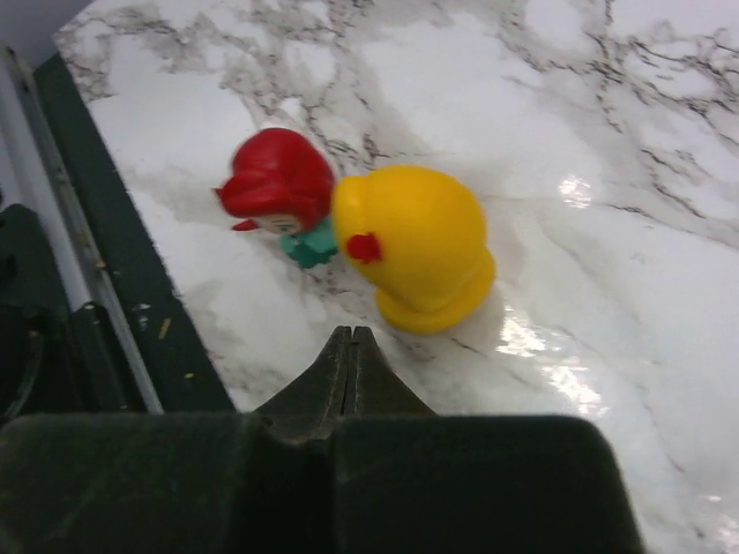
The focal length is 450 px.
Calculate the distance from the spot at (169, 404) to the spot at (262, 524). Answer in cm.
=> They're about 17.1 cm apart.
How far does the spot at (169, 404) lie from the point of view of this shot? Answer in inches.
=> Approximately 7.6 in.
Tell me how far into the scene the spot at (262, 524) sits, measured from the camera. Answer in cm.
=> It's roughly 4.2 cm from the lens.
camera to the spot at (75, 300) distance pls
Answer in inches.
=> I'd estimate 8.4 in.
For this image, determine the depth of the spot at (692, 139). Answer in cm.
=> About 14.5 cm from the camera.
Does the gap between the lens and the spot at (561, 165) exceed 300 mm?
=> no
